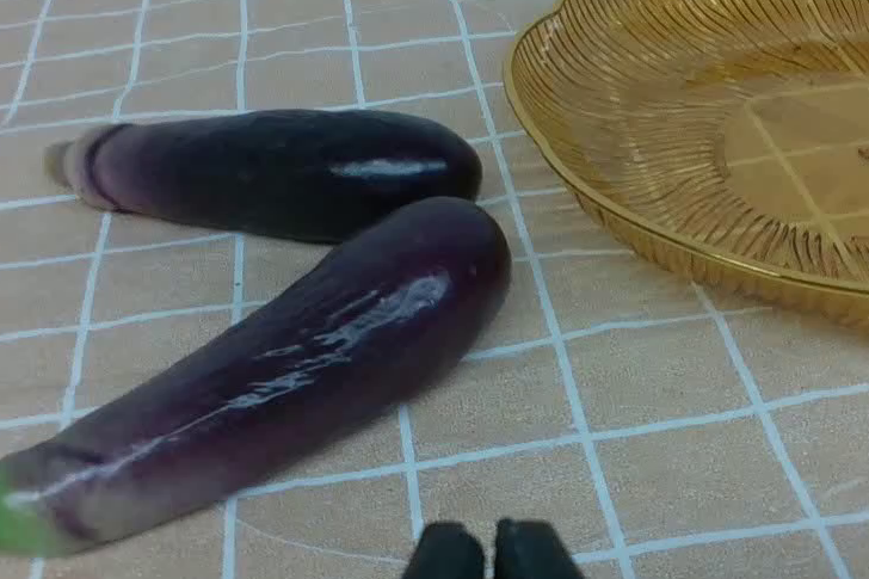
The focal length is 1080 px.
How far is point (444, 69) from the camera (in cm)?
44.5
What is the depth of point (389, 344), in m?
0.278
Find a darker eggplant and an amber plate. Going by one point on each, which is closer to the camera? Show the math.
Darker eggplant: at (279, 173), depth ≈ 33.7 cm
Amber plate: at (863, 102), depth ≈ 40.1 cm
Compare the depths: 33.7 < 40.1
Closer to the camera: darker eggplant
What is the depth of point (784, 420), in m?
0.288
